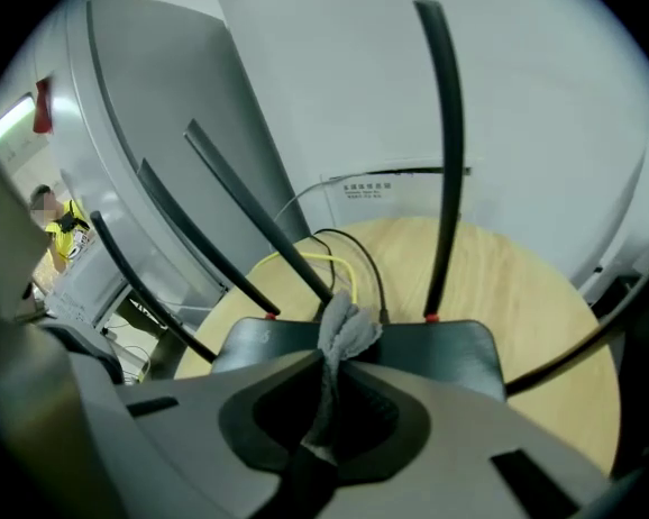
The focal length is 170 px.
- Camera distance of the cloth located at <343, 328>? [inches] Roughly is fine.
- 4 in
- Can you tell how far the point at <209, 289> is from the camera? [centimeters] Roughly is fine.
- 32 cm
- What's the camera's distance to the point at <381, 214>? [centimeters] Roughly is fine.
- 36 cm
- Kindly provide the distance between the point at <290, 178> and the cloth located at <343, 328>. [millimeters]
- 415 mm
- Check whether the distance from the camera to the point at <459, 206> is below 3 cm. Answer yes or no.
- no
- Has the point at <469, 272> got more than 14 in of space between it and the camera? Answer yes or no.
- no
